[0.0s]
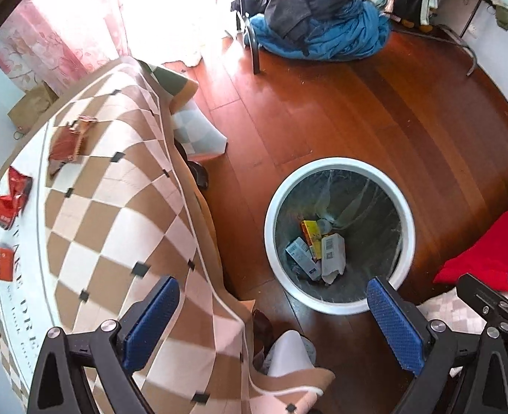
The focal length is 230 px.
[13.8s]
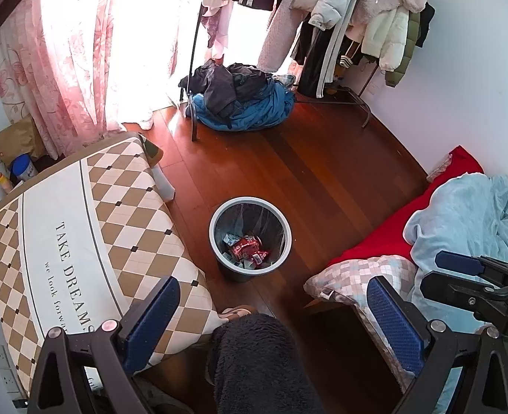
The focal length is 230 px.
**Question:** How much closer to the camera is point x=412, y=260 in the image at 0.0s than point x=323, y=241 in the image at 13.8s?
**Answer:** 0.472 m

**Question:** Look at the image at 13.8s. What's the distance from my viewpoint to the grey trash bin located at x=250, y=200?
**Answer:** 0.721 m

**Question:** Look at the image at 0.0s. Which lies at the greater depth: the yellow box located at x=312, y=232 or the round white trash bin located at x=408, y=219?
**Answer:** the yellow box

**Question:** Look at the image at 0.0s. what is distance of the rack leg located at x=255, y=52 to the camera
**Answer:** 0.685 m

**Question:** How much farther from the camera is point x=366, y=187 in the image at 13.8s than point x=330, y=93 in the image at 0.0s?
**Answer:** 0.537 m

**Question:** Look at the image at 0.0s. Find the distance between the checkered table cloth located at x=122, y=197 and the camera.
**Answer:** 0.200 m

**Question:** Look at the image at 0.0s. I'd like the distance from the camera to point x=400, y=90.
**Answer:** 0.705 m

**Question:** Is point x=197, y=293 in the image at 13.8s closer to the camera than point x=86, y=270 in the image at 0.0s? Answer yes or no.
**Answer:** no

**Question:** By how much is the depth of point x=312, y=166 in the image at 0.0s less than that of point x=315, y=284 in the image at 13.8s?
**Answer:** 0.274 m

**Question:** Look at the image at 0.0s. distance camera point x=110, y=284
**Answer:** 0.177 m

